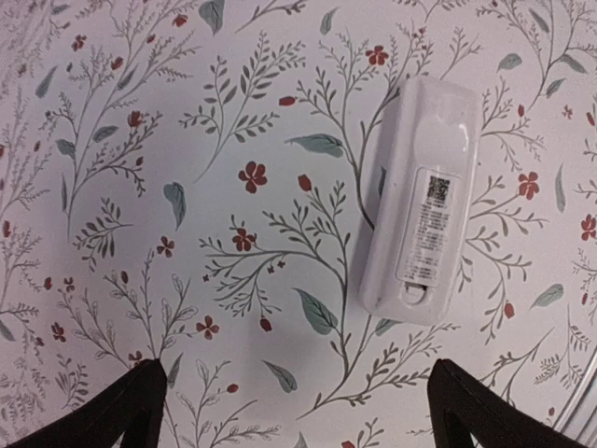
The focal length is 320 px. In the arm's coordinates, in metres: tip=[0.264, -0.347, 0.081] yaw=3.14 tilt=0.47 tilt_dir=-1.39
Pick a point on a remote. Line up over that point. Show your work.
Remote: at (420, 201)
Spot straight below the gripper: (310, 317)
Error right in the picture: about 0.054 m
Error up in the picture: about 0.063 m
Picture right, in the arm's axes = (cos(yaw), sin(yaw)) = (cos(3.14), sin(3.14)) = (-1.000, 0.002)
Picture up, in the arm's axes = (-sin(yaw), cos(yaw)) = (-0.002, -1.000)
Move = error right * picture right + error up * picture up = 0.054 * (-1.000, 0.002) + 0.063 * (-0.002, -1.000) = (-0.054, -0.063) m
New position = tip + move = (0.264, -0.347) + (-0.054, -0.063) = (0.210, -0.410) m
Length of the move = sqrt((-0.054)^2 + (-0.063)^2) = 0.083 m
Lined up already (within 0.02 m)? 0.083 >= 0.02, so no
